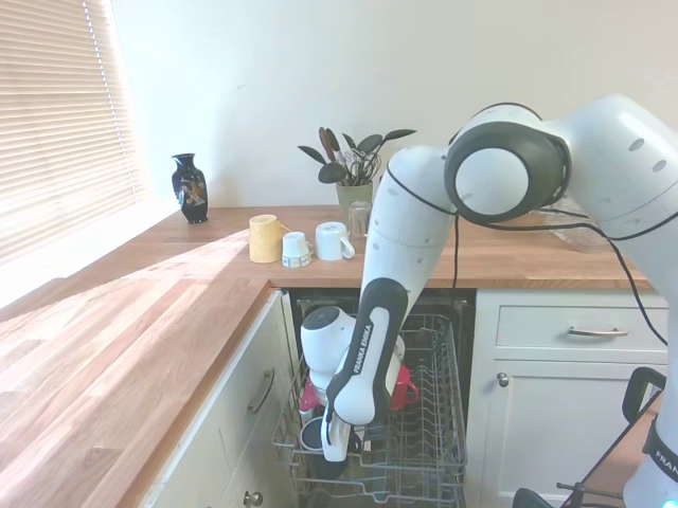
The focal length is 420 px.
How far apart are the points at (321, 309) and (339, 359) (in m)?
0.091
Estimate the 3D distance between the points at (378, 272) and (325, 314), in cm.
16.6
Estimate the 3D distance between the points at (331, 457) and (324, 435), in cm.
4.8
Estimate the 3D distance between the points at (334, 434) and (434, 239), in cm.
38.8
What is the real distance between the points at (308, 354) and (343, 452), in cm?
19.0
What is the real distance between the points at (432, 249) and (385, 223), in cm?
7.6
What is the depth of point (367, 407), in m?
0.635
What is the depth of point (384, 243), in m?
0.597
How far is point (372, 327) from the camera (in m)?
0.603
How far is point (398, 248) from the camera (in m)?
0.585
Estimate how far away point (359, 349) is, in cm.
68.3
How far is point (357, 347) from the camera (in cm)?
69.2
